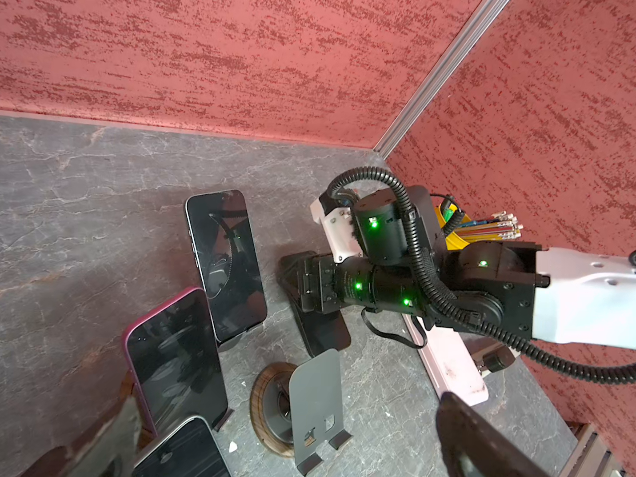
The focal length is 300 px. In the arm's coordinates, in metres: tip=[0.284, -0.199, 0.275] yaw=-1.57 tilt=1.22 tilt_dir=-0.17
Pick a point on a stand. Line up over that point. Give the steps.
Stand: at (314, 404)
Where the gripper would land: (198, 466)
Offset right in the picture ≈ 0.120 m
Offset up in the picture ≈ 0.058 m
Picture right, in the arm's axes = (cos(yaw), sin(yaw)) = (cos(-1.57), sin(-1.57)) = (0.001, -1.000)
Picture up, in the arm's axes = (-sin(yaw), cos(yaw)) = (1.000, 0.001)
Move = offset right × picture right + offset up × picture up = 0.120 × (0.001, -1.000) + 0.058 × (1.000, 0.001) = (0.058, -0.120) m
New position = tip + move = (0.284, -0.199) + (0.058, -0.120) = (0.342, -0.319) m
Length of the move = √(0.058² + (-0.120)²) = 0.133 m
Lined up before the move (within 0.02 m)? 0.133 ≥ 0.02, so no
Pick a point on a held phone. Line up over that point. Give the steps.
Held phone: at (321, 331)
Where the gripper would land: (198, 466)
Offset right in the picture ≈ 0.171 m
Offset up in the picture ≈ 0.167 m
Picture right, in the arm's axes = (cos(yaw), sin(yaw)) = (cos(-1.57), sin(-1.57)) = (0.001, -1.000)
Picture up, in the arm's axes = (-sin(yaw), cos(yaw)) = (1.000, 0.001)
Move = offset right × picture right + offset up × picture up = 0.171 × (0.001, -1.000) + 0.167 × (1.000, 0.001) = (0.167, -0.171) m
New position = tip + move = (0.284, -0.199) + (0.167, -0.171) = (0.451, -0.370) m
Length of the move = √(0.167² + (-0.171)²) = 0.239 m
Lined up before the move (within 0.02 m)? 0.239 ≥ 0.02, so no
